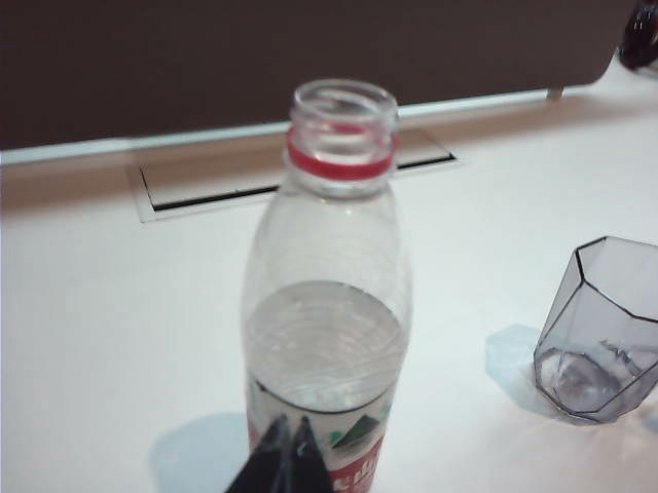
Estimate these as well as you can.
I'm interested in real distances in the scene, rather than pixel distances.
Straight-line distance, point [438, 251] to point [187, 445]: 27.7 centimetres.
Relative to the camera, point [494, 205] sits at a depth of 52.2 centimetres.
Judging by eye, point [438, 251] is 44.8 centimetres from the camera.
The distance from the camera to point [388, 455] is 28.1 centimetres.
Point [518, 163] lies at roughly 61.1 centimetres from the camera.
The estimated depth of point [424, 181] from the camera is 55.4 centimetres.
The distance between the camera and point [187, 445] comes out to 27.6 centimetres.
